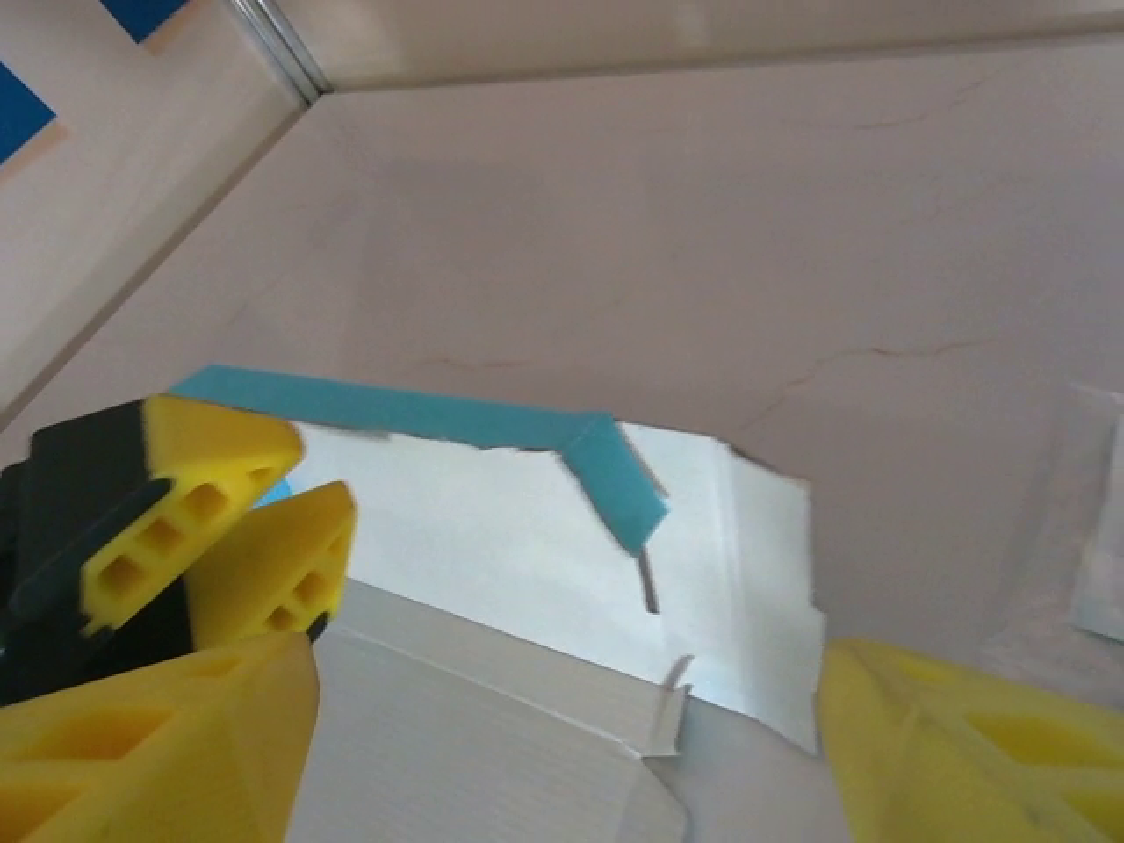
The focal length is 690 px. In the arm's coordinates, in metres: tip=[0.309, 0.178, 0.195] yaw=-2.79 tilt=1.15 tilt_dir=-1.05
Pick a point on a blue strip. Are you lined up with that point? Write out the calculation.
Blue strip: pixel (587, 439)
Where the gripper would land if it went straight down: (759, 833)
Offset right in the picture ~ -0.015 m
Offset up in the picture ~ 0.078 m
Picture right, in the arm's axes = (cos(yaw), sin(yaw)) = (cos(-2.79), sin(-2.79)) = (-0.939, -0.344)
Picture up, in the arm's axes = (-sin(yaw), cos(yaw)) = (0.344, -0.939)
Move = offset right * picture right + offset up * picture up = -0.015 * (-0.939, -0.344) + 0.078 * (0.344, -0.939) = (0.041, -0.068) m
Goal = tip + move = (0.309, 0.178) + (0.041, -0.068) = (0.350, 0.110) m
Distance to move = sqrt(0.041**2 + (-0.068)**2) = 0.079 m
Lined up (within 0.02 m)? 0.079 >= 0.02, so no
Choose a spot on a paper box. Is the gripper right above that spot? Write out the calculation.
Paper box: pixel (559, 566)
Where the gripper would land if it went straight down: (759, 833)
Offset right in the picture ~ -0.050 m
Offset up in the picture ~ 0.079 m
Picture right, in the arm's axes = (cos(yaw), sin(yaw)) = (cos(-2.79), sin(-2.79)) = (-0.939, -0.344)
Picture up, in the arm's axes = (-sin(yaw), cos(yaw)) = (0.344, -0.939)
Move = offset right * picture right + offset up * picture up = -0.050 * (-0.939, -0.344) + 0.079 * (0.344, -0.939) = (0.074, -0.057) m
Goal = tip + move = (0.309, 0.178) + (0.074, -0.057) = (0.383, 0.121) m
Distance to move = sqrt(0.074**2 + (-0.057)**2) = 0.093 m
Lined up (within 0.02 m)? 0.093 >= 0.02, so no
